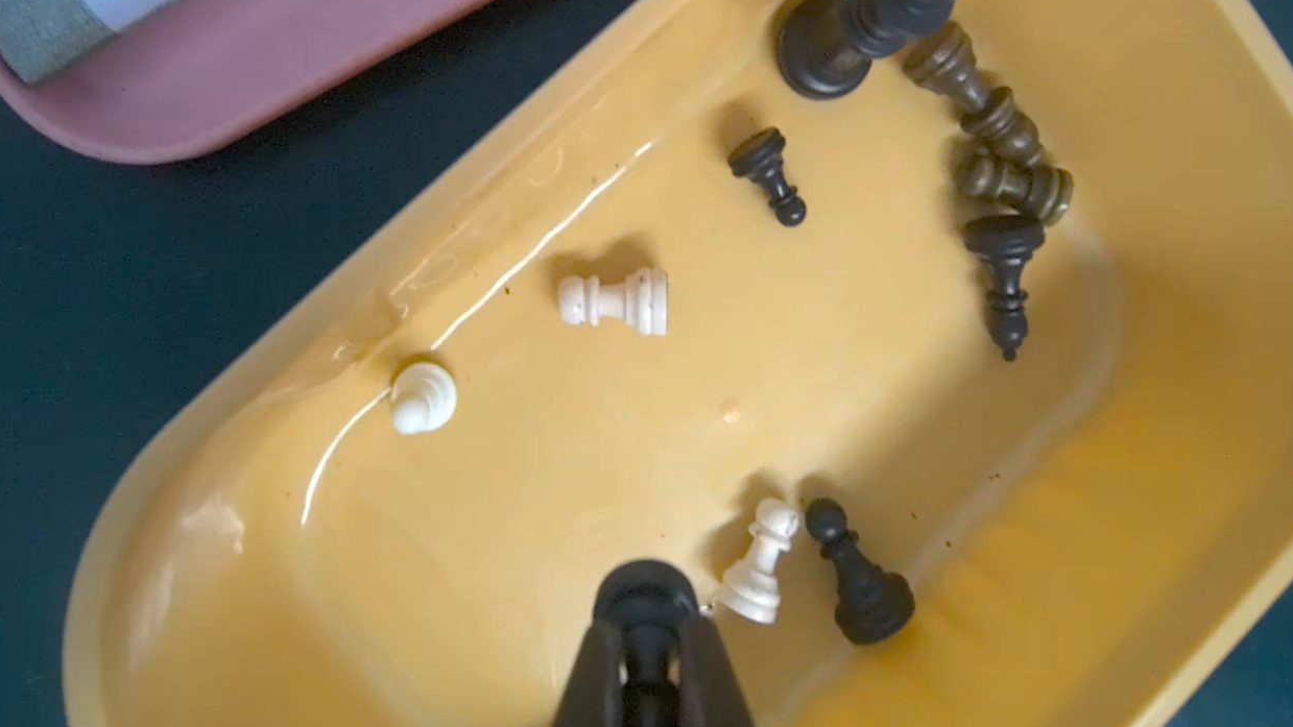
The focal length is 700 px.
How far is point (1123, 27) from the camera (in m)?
0.152
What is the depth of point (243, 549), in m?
0.156
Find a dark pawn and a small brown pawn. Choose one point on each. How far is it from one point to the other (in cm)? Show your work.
Dark pawn: at (876, 597), depth ~ 17.9 cm
Small brown pawn: at (1035, 193), depth ~ 18.7 cm
Offset in the image plane ~ 10.7 cm
Depth offset = 18.7 - 17.9 = 0.8 cm
Total distance = sqrt(offset in the image plane**2 + depth offset**2) = sqrt(10.7**2 + 0.8**2) = 10.7 cm
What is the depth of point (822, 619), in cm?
19.2
